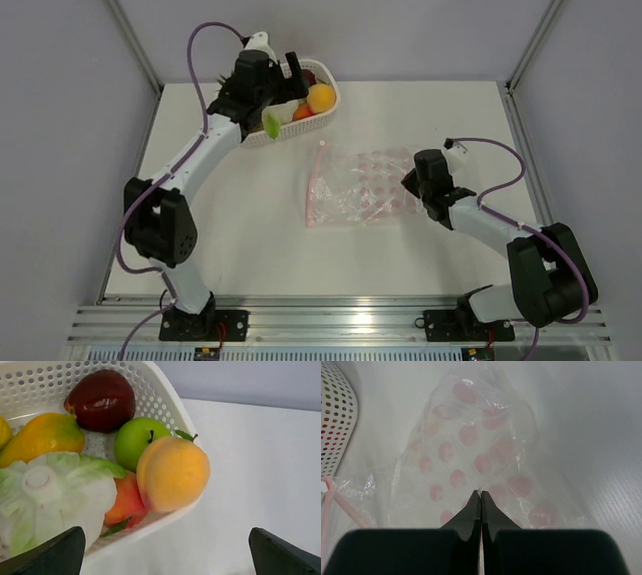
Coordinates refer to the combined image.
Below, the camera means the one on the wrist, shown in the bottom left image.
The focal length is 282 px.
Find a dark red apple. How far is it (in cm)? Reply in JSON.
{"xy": [101, 400], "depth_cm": 34.8}
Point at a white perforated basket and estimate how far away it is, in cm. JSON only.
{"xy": [157, 385], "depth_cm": 37.0}
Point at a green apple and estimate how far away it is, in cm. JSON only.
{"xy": [133, 441], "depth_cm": 34.4}
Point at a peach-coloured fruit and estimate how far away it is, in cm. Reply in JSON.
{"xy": [173, 474], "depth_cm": 27.7}
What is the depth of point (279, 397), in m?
0.530
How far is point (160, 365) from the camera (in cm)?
40.4
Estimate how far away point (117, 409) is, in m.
0.359
